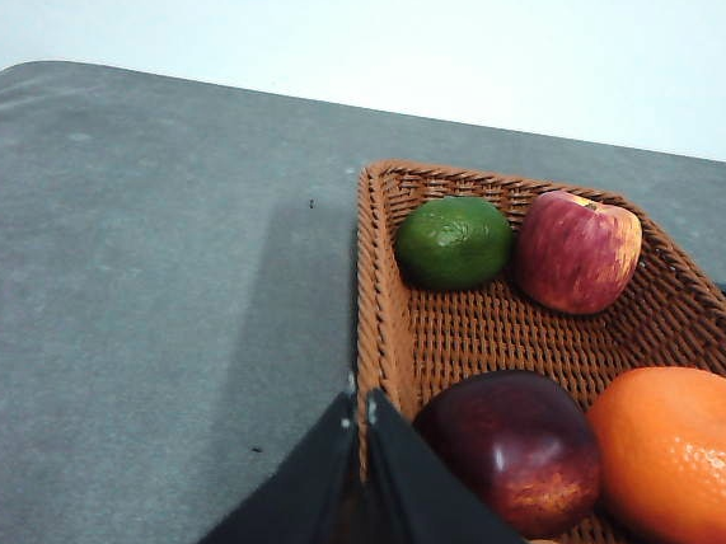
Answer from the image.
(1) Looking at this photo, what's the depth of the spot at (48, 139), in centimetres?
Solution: 50.0 cm
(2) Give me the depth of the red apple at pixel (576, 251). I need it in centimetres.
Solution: 33.0 cm
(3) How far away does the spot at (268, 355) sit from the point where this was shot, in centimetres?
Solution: 31.1 cm
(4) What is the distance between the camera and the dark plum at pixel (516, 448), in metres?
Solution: 0.192 m
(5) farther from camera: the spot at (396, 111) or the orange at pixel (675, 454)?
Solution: the spot at (396, 111)
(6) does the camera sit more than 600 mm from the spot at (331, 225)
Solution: nope
